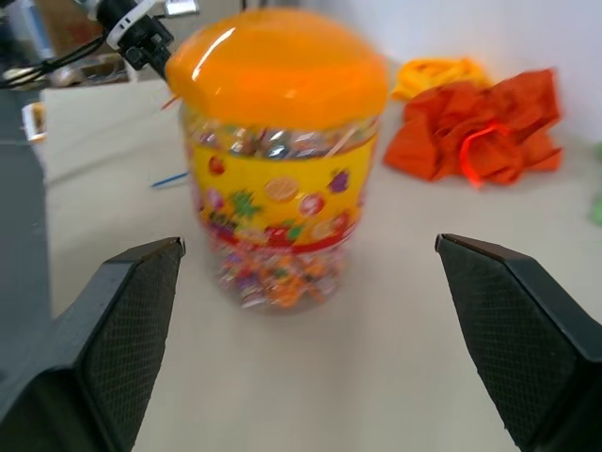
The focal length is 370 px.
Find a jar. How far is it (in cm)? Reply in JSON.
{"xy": [280, 88], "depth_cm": 19.0}
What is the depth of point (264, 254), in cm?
26.0
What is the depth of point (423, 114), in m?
0.528
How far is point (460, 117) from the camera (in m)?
0.522
